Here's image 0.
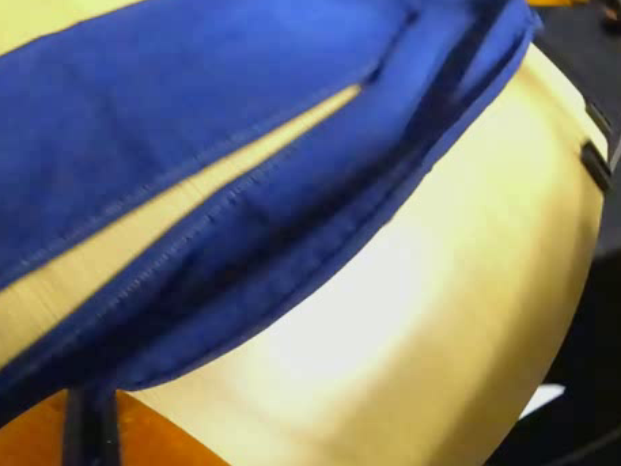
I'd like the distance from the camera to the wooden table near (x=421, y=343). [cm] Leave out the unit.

30.2

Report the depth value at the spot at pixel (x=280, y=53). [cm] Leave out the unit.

36.0

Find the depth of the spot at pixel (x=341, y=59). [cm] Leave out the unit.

38.7

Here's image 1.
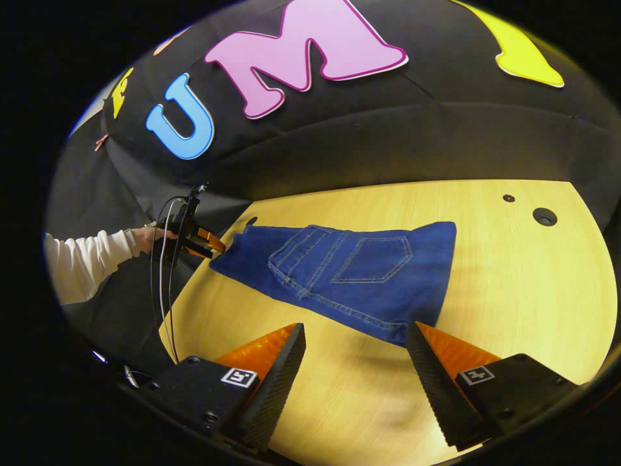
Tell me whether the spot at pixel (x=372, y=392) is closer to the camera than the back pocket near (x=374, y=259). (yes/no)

yes

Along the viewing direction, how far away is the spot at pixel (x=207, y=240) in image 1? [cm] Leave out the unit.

60.0

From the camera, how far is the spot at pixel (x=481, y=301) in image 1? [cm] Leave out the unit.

19.4

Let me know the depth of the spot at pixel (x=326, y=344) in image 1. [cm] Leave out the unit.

27.7

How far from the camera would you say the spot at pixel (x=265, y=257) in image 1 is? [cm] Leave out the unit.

54.1

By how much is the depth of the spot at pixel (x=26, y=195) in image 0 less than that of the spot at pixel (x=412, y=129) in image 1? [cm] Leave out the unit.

10.5

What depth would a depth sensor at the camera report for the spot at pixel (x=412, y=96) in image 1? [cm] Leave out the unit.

25.9

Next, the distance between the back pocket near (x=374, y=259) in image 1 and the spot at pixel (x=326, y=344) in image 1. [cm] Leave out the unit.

17.7

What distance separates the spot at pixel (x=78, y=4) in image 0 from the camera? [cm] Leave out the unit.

31.4

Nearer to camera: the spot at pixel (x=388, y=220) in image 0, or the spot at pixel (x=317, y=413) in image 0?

spot at pixel (x=317, y=413) in image 0

